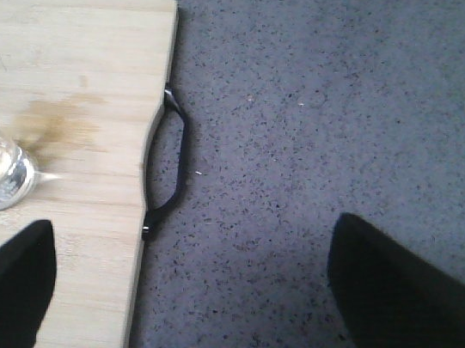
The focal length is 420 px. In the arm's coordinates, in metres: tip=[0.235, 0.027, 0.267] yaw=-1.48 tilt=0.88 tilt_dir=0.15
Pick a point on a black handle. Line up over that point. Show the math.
Black handle: pixel (156, 215)
Spot straight below the gripper: (221, 314)
Error right in the picture ≈ -0.038 m
Error up in the picture ≈ 0.058 m
Picture right, in the arm's axes = (cos(yaw), sin(yaw)) = (cos(-1.48), sin(-1.48)) = (0.091, -0.996)
Picture up, in the arm's axes = (-sin(yaw), cos(yaw)) = (0.996, 0.091)
Move = error right * picture right + error up * picture up = -0.038 * (0.091, -0.996) + 0.058 * (0.996, 0.091) = (0.054, 0.043) m
Target = tip + move = (0.235, 0.027) + (0.054, 0.043) = (0.289, 0.070) m
Distance to move = sqrt(0.054^2 + 0.043^2) = 0.069 m
Already lined up (within 0.02 m)? 0.069 >= 0.02, so no
